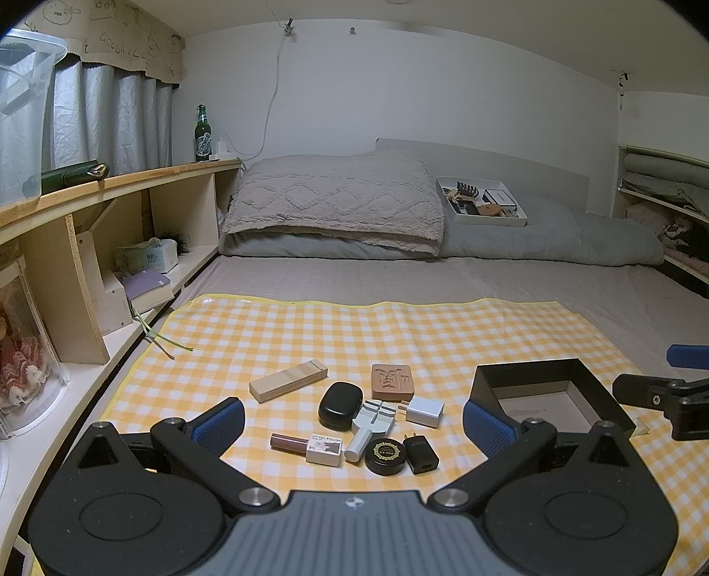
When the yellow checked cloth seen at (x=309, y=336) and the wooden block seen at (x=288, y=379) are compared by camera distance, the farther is the yellow checked cloth.
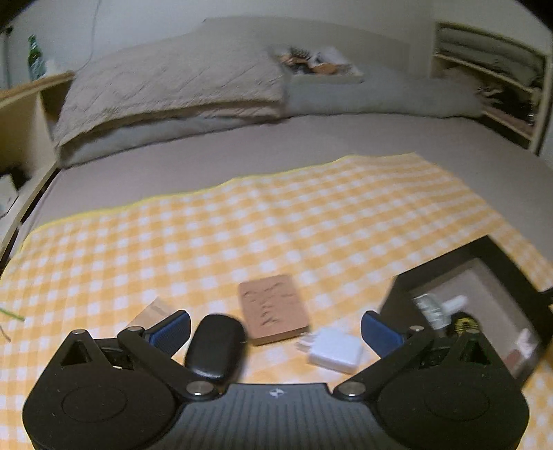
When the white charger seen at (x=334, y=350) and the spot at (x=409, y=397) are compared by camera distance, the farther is the white charger seen at (x=334, y=350).
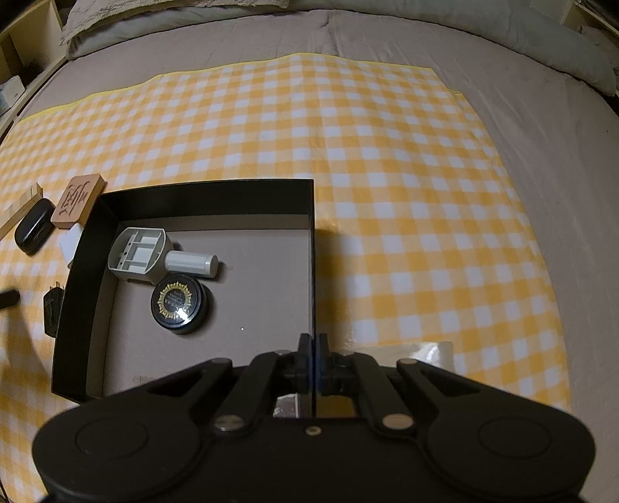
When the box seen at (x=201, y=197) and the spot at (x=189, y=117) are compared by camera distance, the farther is the spot at (x=189, y=117).
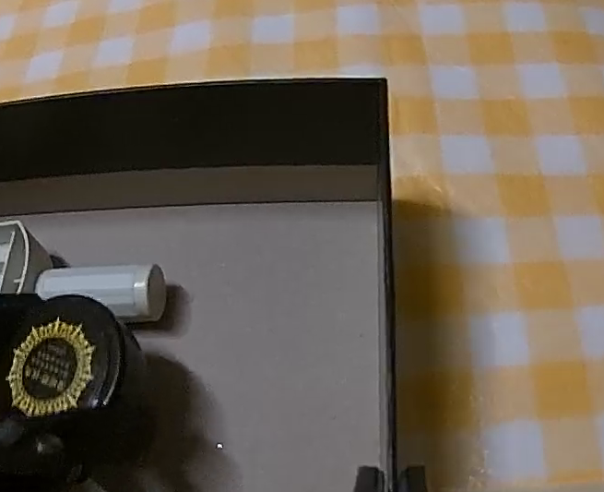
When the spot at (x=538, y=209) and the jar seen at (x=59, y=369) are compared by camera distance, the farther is the spot at (x=538, y=209).
